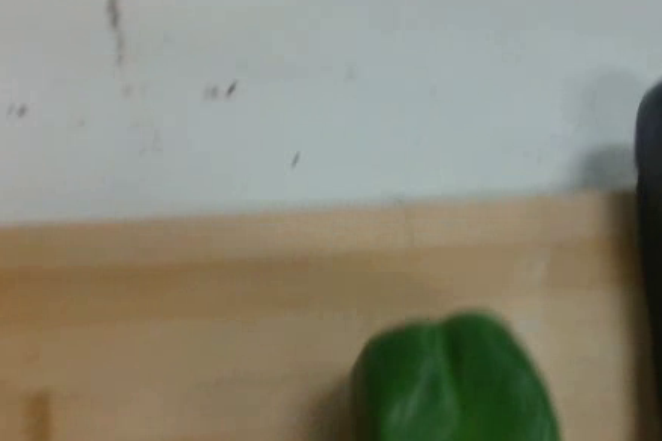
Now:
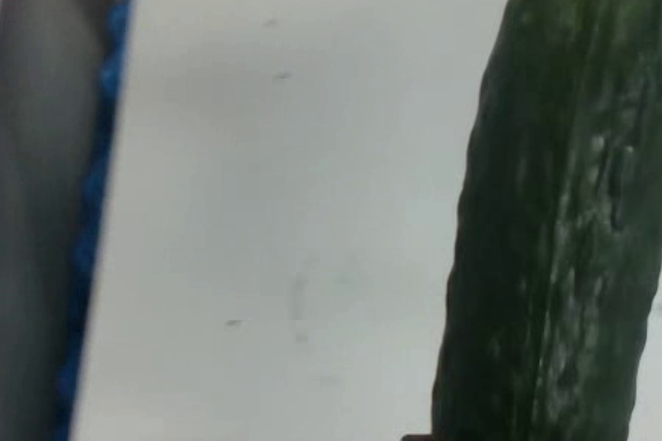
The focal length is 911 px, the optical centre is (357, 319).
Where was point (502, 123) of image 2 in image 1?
moved
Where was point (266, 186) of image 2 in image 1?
out of view
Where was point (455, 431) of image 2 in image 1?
moved
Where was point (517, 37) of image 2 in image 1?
moved
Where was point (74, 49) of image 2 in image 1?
out of view
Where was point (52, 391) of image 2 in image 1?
out of view
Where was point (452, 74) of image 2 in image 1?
out of view
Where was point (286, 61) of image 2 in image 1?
out of view
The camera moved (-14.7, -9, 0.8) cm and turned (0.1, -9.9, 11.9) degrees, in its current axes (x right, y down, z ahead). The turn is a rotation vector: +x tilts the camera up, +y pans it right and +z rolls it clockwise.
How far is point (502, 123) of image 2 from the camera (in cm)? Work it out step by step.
Same point in image 1: it moved, so can't triangulate
Depth ≈ 13.3 cm
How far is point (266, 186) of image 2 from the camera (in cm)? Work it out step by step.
Same point in image 1: out of view, so can't triangulate
Depth ≈ 45.3 cm
